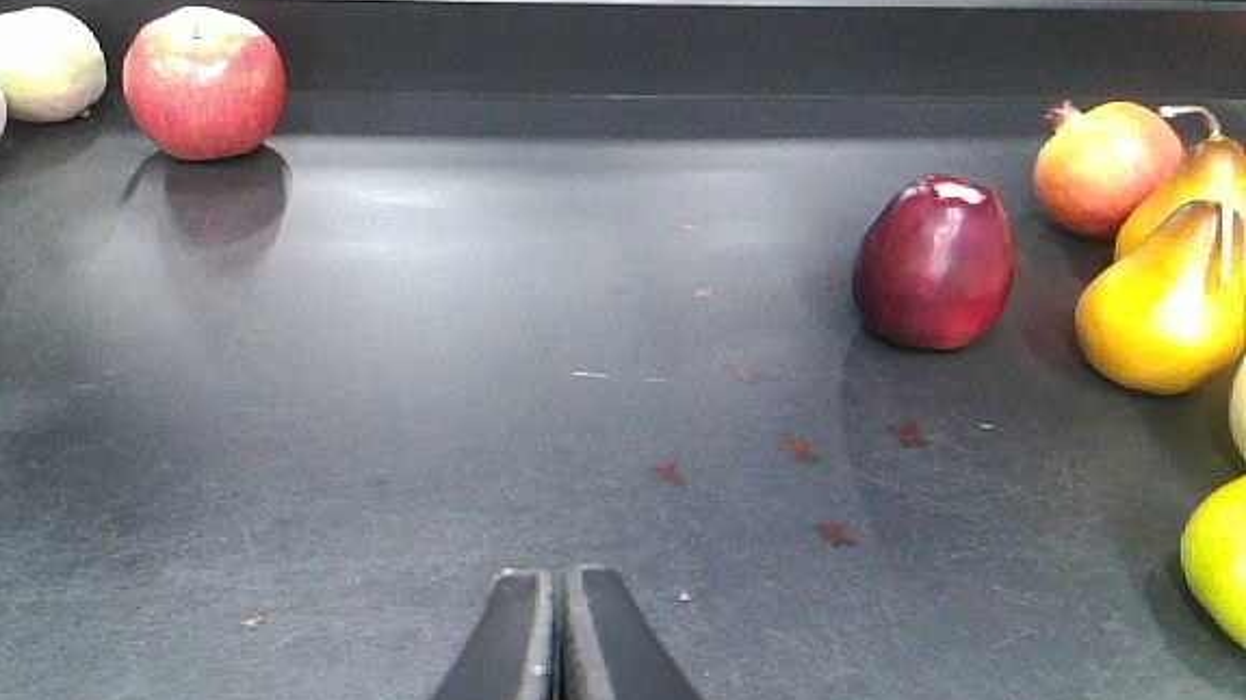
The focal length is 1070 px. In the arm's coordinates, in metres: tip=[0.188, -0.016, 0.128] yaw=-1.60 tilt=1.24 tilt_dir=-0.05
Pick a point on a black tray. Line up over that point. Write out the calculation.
Black tray: at (401, 441)
Going straight down, the gripper lands: below the image
Offset right in the image ≈ -0.047 m
Offset up in the image ≈ 0.286 m
Image right, in the arm's axes = (cos(yaw), sin(yaw)) = (cos(-1.60), sin(-1.60)) = (-0.029, -1.000)
Image up, in the arm's axes = (-sin(yaw), cos(yaw)) = (1.000, -0.029)
Move = offset right · image right + offset up · image up = -0.047 · (-0.029, -1.000) + 0.286 · (1.000, -0.029) = (0.287, 0.039) m
New position = tip + move = (0.188, -0.016) + (0.287, 0.039) = (0.475, 0.023) m
Length of the move = √(0.287² + 0.039²) = 0.290 m
Lined up before the move (within 0.02 m)? 0.290 ≥ 0.02, so no
